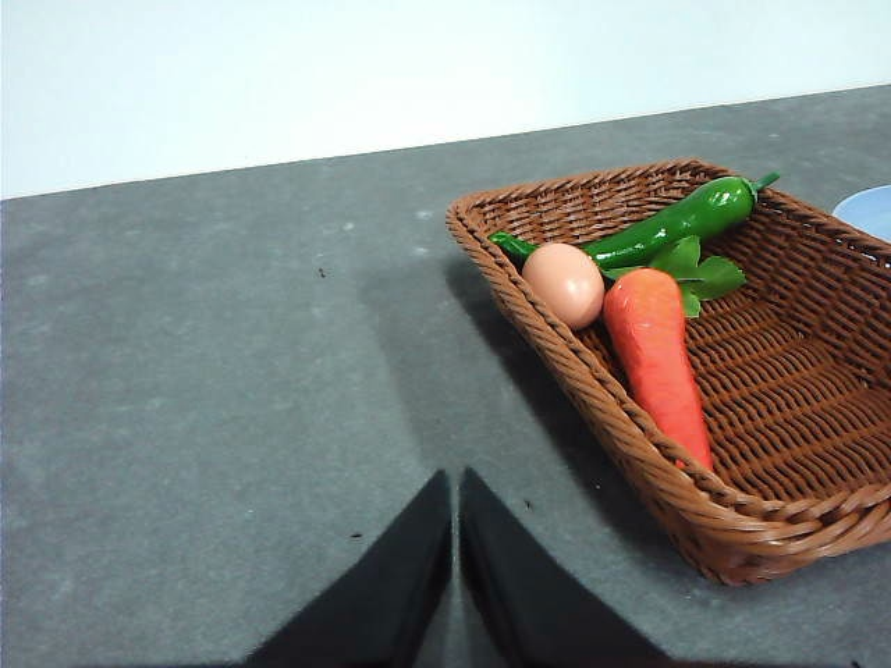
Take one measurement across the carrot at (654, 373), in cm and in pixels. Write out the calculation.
Physical size ≈ 2.8 cm
Opposite edges: (628, 378), (691, 366)
Size in pixels = √((691 - 628)² + (378 - 366)²) = 64 px
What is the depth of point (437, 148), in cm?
72.1
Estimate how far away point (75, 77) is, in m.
0.608
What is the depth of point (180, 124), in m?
0.654
